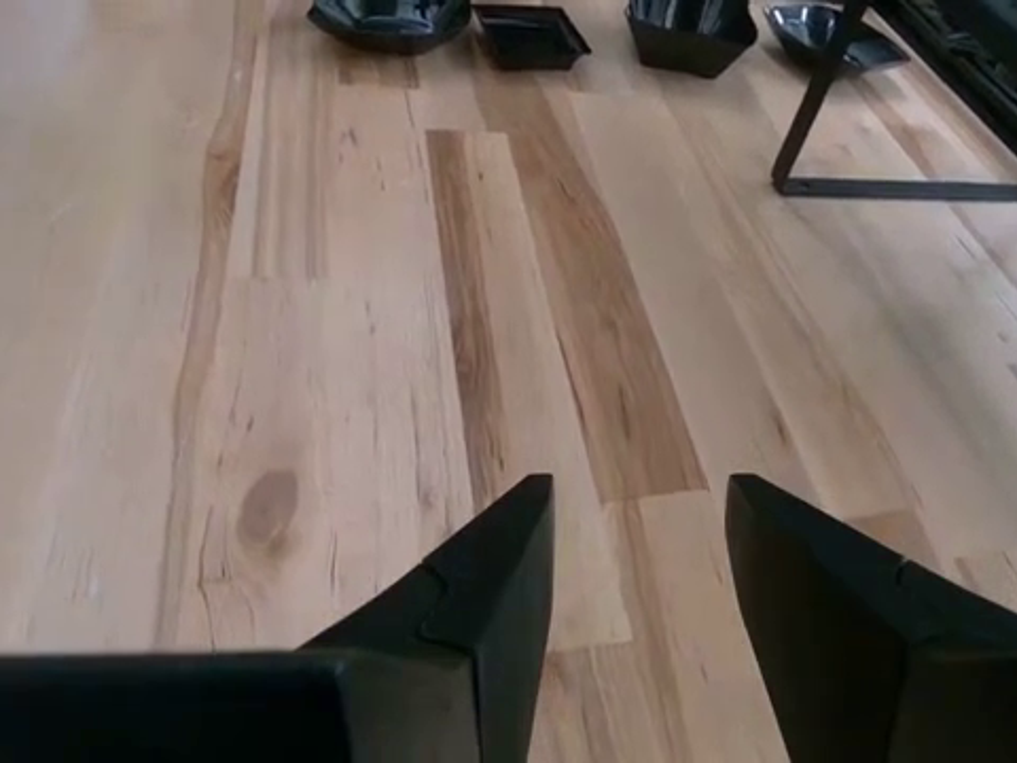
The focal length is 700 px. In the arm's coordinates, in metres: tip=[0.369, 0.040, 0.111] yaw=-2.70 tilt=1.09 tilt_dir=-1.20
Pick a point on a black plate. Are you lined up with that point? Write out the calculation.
Black plate: at (532, 39)
Where the gripper would land, going straight down: (573, 732)
Offset right in the image ≈ -0.037 m
Offset up in the image ≈ 0.390 m
Image right, in the arm's axes = (cos(yaw), sin(yaw)) = (cos(-2.70), sin(-2.70)) = (-0.904, -0.427)
Image up, in the arm's axes = (-sin(yaw), cos(yaw)) = (0.427, -0.904)
Move = offset right × image right + offset up × image up = -0.037 × (-0.904, -0.427) + 0.390 × (0.427, -0.904) = (0.200, -0.337) m
Goal = tip + move = (0.369, 0.040) + (0.200, -0.337) = (0.569, -0.297) m
Distance to move = √(0.200² + (-0.337)²) = 0.392 m
Lined up (within 0.02 m)? 0.392 ≥ 0.02, so no
